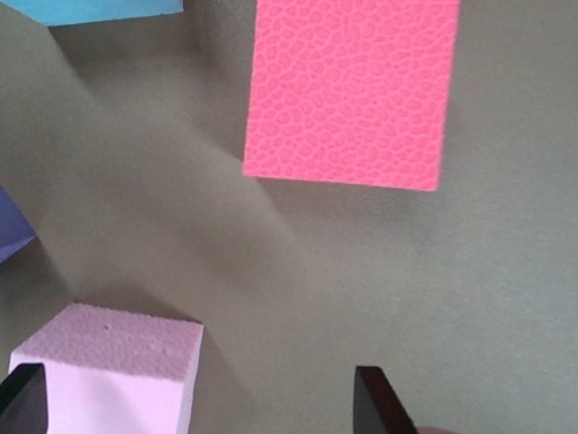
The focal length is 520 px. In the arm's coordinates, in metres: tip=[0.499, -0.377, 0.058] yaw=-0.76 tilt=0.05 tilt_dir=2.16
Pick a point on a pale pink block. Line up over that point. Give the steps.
Pale pink block: at (114, 407)
Spot straight below the gripper: (216, 327)
Offset right in the picture ≈ -0.029 m
Offset up in the picture ≈ -0.007 m
Picture right, in the arm's axes = (cos(yaw), sin(yaw)) = (cos(-0.76), sin(-0.76)) = (0.725, -0.689)
Picture up, in the arm's axes = (-sin(yaw), cos(yaw)) = (0.689, 0.725)
Move = offset right * picture right + offset up * picture up = -0.029 * (0.725, -0.689) + (-0.007) * (0.689, 0.725) = (-0.026, 0.015) m
Target = tip + move = (0.499, -0.377) + (-0.026, 0.015) = (0.473, -0.362) m
Distance to move = sqrt((-0.026)^2 + 0.015^2) = 0.030 m
Lined up before moving (within 0.02 m)? 0.030 >= 0.02, so no
